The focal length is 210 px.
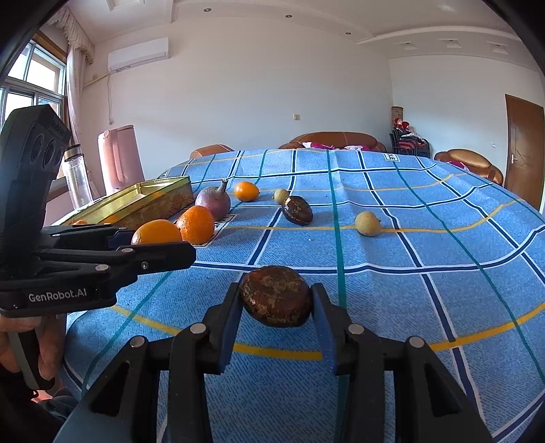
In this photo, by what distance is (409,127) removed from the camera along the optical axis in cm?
319.5

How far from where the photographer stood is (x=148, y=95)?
1746mm

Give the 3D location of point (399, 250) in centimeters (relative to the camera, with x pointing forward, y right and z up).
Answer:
(18.0, 12.2, -1.5)

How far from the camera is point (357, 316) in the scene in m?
0.119

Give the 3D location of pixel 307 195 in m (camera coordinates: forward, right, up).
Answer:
(0.350, 0.055, 0.067)

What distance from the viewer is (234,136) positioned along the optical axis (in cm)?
246.0

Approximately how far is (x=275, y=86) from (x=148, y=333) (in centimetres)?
310.9

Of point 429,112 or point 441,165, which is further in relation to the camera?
point 429,112

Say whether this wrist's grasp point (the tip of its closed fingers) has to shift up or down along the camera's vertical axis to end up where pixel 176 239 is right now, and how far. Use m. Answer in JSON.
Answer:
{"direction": "up", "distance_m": 0.033}

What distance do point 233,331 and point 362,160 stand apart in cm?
44.8

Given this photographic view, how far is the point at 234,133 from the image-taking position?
2442 millimetres

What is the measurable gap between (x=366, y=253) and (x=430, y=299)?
0.242 feet

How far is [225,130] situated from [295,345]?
2738 mm

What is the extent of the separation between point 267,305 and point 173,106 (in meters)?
2.736

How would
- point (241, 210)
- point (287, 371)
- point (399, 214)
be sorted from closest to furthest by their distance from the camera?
point (287, 371), point (399, 214), point (241, 210)

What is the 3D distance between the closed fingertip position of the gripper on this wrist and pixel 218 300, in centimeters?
4.8

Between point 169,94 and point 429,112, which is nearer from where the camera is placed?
point 169,94

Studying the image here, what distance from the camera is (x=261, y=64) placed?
2.158m

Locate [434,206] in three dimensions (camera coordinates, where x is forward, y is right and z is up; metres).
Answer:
(0.252, 0.246, 0.043)

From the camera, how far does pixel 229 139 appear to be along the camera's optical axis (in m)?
2.453

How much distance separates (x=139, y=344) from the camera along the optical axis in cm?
6.0

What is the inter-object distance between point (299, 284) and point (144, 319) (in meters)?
0.120

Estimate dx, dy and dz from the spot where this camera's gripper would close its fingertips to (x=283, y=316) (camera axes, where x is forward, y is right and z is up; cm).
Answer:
(-3.3, 0.3, -0.3)

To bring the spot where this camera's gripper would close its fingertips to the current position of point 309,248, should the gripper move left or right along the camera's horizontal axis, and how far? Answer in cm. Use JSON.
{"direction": "right", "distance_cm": 3.2}

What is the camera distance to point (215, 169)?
506 millimetres

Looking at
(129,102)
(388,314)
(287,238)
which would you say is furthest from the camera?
(129,102)

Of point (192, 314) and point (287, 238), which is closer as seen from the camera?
point (192, 314)
